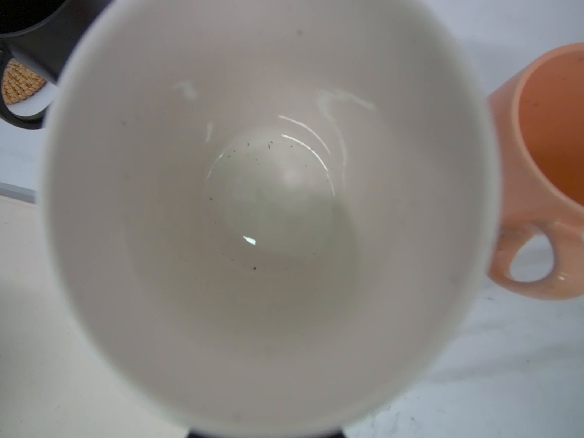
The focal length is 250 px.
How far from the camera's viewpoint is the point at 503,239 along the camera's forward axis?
16.9 cm

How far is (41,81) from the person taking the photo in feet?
0.72

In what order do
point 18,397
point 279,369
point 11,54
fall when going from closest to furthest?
point 279,369 < point 11,54 < point 18,397

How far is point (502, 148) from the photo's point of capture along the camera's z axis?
14.2 cm

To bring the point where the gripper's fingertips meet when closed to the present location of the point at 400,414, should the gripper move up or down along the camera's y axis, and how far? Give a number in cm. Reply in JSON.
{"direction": "down", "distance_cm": 9.6}

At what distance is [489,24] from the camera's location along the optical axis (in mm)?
264

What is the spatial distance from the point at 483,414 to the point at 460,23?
33.0 centimetres

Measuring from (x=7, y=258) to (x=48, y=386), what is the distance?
11.4cm

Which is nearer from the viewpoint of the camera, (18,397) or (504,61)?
(18,397)

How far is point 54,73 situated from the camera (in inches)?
5.87

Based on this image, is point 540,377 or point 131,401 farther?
point 540,377

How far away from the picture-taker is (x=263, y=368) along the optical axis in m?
0.07

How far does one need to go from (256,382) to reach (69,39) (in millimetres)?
209

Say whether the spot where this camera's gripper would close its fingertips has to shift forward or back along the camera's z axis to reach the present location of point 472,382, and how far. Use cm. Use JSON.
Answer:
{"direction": "forward", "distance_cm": 12.2}

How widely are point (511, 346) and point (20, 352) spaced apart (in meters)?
0.41

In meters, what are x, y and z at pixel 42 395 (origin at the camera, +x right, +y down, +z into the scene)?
(-0.209, 0.139, 0.188)

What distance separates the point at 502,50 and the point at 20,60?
1.332ft

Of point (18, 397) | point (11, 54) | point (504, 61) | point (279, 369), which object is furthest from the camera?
point (504, 61)

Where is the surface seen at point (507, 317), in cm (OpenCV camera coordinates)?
(17.3, 7.4, 22.6)

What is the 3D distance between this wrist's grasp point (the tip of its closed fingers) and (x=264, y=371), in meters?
0.02

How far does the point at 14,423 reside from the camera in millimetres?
184

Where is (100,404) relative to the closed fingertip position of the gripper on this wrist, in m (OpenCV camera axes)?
(-0.145, 0.098, 0.095)

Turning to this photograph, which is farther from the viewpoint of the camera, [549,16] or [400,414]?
[549,16]

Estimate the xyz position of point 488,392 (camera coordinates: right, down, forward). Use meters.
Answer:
(0.150, 0.126, 0.217)

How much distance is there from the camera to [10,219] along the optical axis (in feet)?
0.67

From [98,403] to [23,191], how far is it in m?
0.20

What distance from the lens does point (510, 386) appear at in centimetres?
21.9
